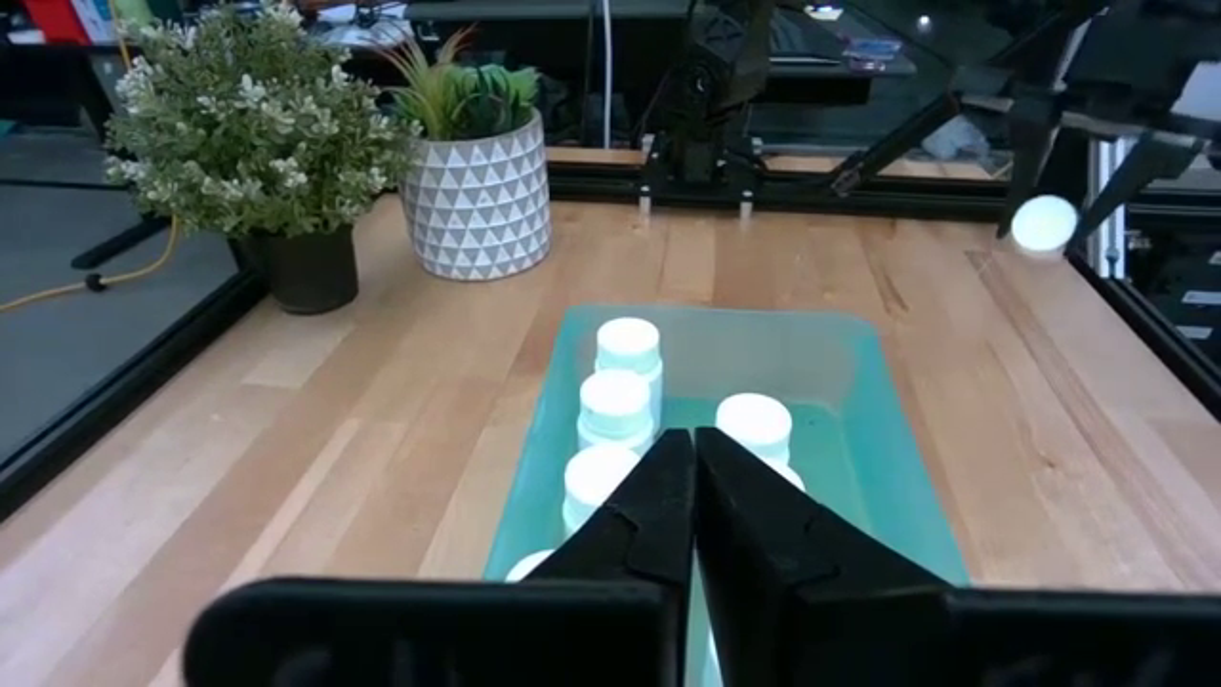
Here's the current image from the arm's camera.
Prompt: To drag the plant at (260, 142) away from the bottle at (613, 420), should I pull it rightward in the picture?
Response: no

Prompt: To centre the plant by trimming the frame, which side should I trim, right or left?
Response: right

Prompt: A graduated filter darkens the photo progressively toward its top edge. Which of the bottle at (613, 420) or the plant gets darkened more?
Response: the plant

